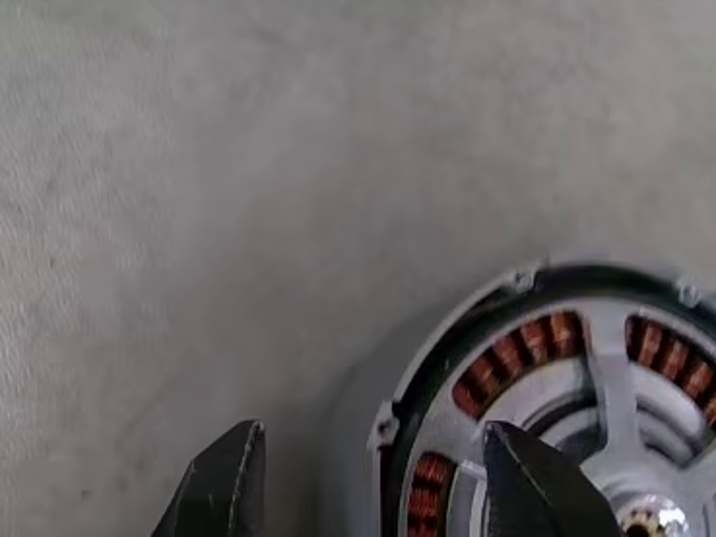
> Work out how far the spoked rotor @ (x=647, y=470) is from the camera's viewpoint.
Roughly 11.2 cm
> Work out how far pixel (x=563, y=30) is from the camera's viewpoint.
Roughly 19.1 cm
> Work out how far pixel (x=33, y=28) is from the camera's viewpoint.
Roughly 13.8 cm
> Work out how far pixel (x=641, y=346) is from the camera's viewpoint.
Roughly 12.0 cm
